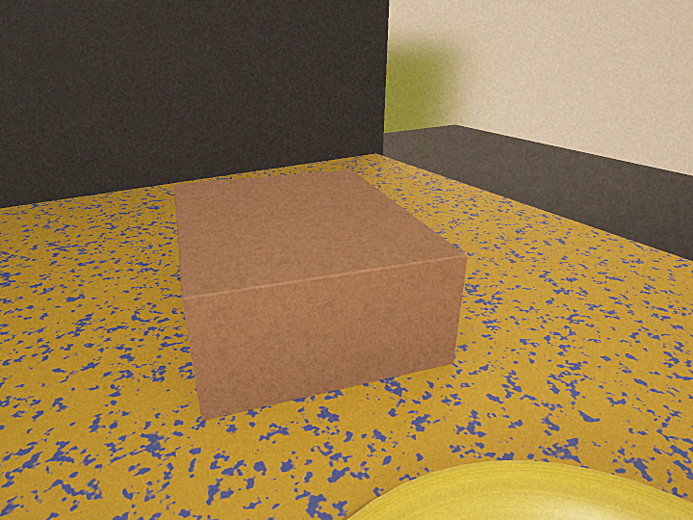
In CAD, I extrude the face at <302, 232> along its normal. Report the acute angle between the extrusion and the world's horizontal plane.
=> 90 deg
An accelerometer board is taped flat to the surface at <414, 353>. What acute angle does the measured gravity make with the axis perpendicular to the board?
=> 90 deg
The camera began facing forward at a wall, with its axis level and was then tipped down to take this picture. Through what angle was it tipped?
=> 26 deg
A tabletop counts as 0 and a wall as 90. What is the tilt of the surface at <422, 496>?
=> 56 deg
